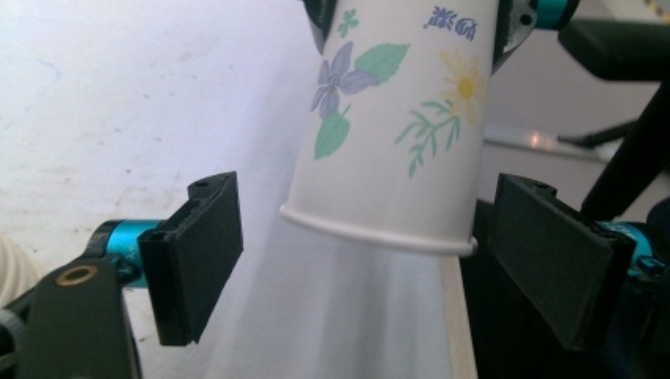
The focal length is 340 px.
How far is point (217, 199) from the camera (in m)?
0.089
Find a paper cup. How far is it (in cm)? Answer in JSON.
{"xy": [384, 185], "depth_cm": 9.0}
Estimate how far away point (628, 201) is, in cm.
43.1
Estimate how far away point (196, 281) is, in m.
0.075
